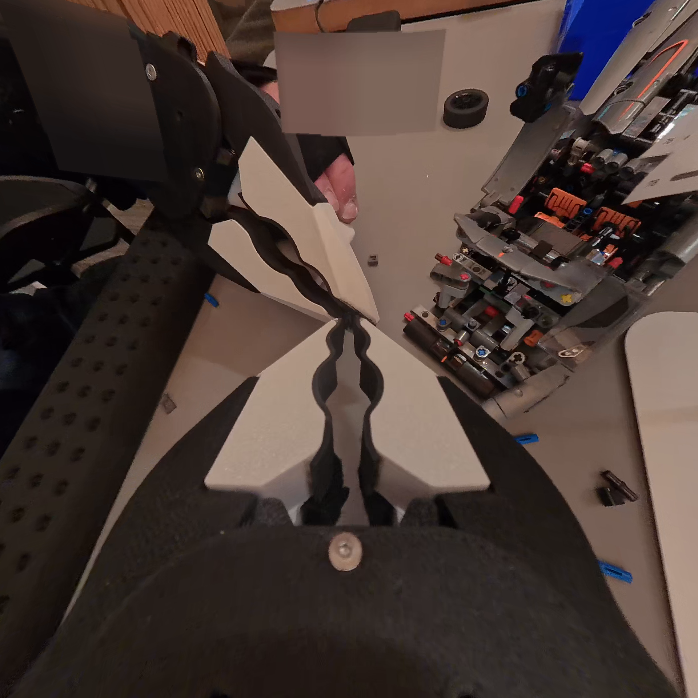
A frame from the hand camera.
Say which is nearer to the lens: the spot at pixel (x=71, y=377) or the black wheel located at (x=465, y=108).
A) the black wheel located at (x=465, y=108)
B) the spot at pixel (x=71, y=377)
B
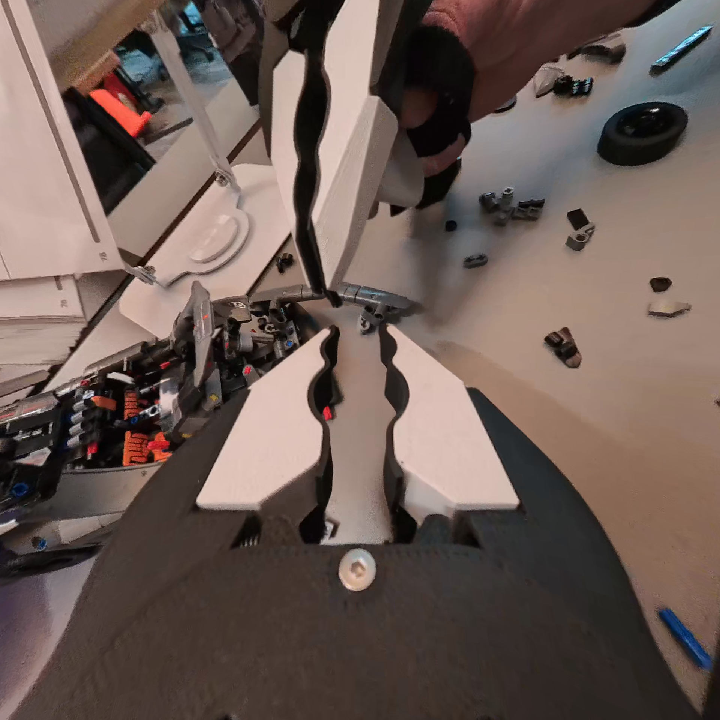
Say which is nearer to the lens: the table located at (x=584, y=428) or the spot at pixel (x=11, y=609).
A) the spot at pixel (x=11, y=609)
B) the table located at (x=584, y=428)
B
